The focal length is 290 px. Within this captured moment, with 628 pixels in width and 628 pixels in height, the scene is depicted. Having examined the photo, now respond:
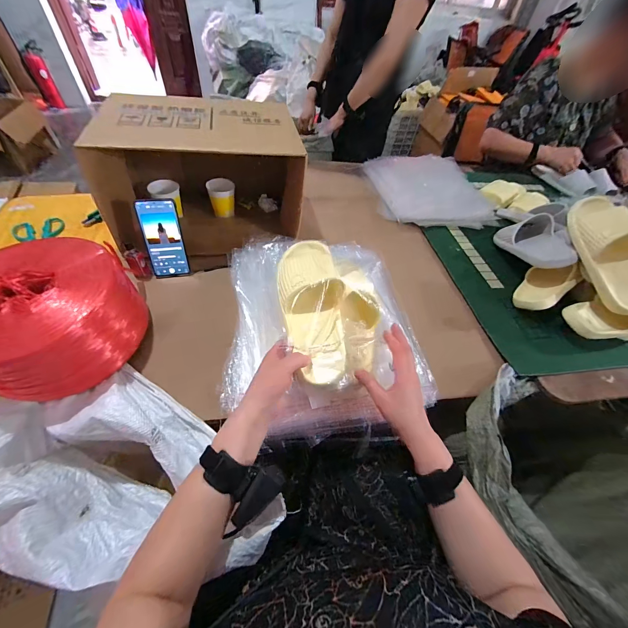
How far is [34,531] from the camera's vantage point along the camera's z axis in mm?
423

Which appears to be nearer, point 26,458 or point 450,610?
point 450,610

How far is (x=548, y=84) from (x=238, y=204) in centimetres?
131.7

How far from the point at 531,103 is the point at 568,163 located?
291 millimetres

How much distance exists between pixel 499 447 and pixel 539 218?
639mm

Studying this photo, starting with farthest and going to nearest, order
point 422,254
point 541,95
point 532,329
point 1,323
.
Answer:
point 541,95
point 422,254
point 532,329
point 1,323

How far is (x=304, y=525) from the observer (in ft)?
1.426

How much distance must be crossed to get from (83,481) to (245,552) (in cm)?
33.3

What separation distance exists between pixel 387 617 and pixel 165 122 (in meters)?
0.789

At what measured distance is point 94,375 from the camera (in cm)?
47.6

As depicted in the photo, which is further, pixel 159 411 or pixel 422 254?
pixel 422 254

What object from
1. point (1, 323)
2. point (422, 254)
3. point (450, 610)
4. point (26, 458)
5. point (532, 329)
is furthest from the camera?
point (422, 254)

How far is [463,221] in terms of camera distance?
0.939 metres

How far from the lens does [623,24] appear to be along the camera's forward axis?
3.321 feet

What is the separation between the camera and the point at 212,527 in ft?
1.104

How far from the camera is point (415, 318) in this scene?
2.319 feet

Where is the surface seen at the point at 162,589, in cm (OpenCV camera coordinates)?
(-15.0, 27.3, 28.4)

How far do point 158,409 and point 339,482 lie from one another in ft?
1.128

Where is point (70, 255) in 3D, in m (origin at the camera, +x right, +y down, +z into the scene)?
(-0.422, -0.101, 0.498)

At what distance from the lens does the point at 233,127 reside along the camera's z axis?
1.976 feet

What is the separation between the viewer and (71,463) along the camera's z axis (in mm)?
513

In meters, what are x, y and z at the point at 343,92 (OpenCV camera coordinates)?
(0.122, -0.910, 1.180)

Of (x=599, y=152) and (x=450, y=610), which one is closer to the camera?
(x=450, y=610)
